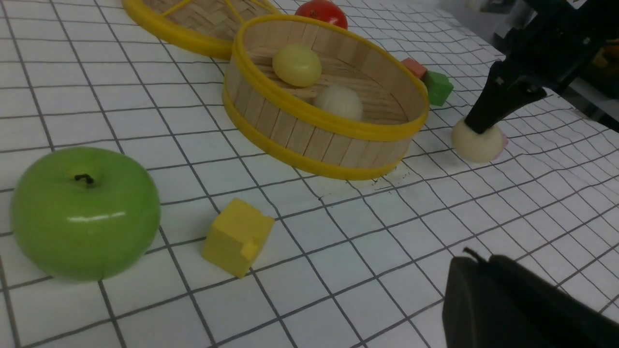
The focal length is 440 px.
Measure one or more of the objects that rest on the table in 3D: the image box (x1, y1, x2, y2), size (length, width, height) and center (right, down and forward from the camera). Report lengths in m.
green apple: [10, 147, 161, 280]; [0.073, 0.058, 0.068]; [-0.131, 0.031, 0.260] m
yellow block: [202, 198, 275, 278]; [0.036, 0.035, 0.033]; [-0.051, 0.048, 0.310] m

